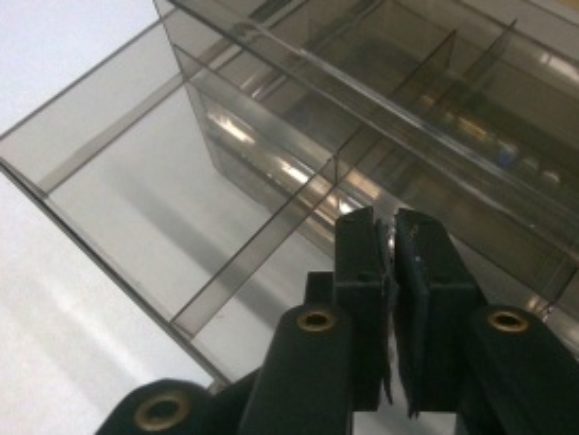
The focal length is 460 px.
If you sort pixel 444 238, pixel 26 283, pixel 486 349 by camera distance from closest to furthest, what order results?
pixel 486 349 < pixel 444 238 < pixel 26 283

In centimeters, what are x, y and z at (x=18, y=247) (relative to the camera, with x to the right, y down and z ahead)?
(-12.8, 1.4, 23.3)

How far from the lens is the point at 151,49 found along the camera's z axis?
0.156m

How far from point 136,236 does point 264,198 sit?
65 millimetres

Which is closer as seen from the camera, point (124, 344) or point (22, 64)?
point (124, 344)

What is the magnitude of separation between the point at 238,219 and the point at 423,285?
0.537ft

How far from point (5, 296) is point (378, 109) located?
19.2 cm

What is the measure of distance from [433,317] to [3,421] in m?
0.196

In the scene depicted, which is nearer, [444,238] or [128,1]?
[444,238]

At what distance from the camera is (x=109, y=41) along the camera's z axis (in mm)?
298

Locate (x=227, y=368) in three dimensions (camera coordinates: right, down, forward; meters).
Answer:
(-0.025, 0.064, 0.198)

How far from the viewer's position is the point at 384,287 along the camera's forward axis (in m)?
0.079

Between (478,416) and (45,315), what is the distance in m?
0.202

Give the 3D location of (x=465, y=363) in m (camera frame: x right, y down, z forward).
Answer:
(0.029, 0.024, 0.073)

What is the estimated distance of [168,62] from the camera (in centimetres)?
16.4

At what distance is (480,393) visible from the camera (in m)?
0.066

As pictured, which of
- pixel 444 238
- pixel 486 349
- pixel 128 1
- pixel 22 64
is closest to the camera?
pixel 486 349

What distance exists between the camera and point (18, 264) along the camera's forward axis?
229 millimetres

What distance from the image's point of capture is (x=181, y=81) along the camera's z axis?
17.4 centimetres

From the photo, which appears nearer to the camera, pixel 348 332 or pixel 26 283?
pixel 348 332

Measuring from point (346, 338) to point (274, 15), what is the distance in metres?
0.156

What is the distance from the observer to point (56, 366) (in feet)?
0.671

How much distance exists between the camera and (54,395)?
199 mm
